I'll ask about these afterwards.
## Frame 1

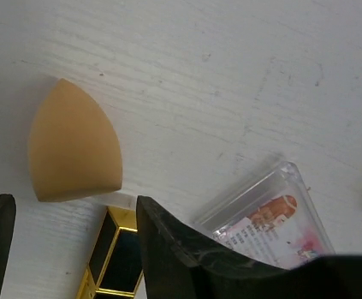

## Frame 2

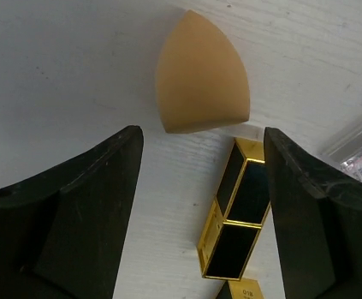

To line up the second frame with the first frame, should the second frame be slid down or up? Down
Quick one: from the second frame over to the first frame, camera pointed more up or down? Up
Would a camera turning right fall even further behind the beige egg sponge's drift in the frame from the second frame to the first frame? Yes
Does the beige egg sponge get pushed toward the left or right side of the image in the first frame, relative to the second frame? Left
